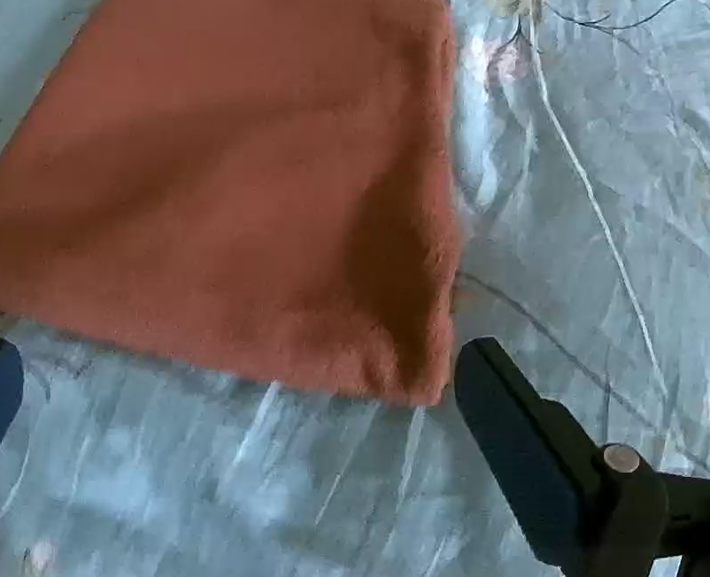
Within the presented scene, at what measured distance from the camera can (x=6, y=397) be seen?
96 millimetres

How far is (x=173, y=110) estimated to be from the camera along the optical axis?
0.246 meters

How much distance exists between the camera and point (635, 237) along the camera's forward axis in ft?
0.755

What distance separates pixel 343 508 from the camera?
0.181 m

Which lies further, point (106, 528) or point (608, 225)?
point (608, 225)

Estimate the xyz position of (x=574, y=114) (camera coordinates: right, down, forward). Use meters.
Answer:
(0.132, -0.094, 0.290)

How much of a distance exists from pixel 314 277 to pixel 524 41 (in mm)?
247

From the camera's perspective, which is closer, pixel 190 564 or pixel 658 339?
pixel 190 564

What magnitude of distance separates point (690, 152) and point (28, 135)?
36.0 centimetres

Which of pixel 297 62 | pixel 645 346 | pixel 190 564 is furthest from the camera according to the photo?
pixel 297 62

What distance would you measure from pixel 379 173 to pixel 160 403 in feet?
0.429

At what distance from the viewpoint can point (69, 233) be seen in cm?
20.9

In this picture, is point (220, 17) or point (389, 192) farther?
point (220, 17)

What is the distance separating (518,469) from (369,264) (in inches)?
4.96

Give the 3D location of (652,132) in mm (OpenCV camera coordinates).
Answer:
(174, -78, 270)

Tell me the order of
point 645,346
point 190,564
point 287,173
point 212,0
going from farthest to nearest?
1. point 212,0
2. point 287,173
3. point 645,346
4. point 190,564

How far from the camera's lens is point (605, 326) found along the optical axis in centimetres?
20.6

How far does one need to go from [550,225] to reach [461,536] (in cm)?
14.4

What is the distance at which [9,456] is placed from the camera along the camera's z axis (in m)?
0.189

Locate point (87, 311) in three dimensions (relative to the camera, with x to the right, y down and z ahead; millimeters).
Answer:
(-105, 12, 198)

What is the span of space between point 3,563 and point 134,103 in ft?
0.750

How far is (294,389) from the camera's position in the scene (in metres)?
0.214

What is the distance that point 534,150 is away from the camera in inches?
10.97
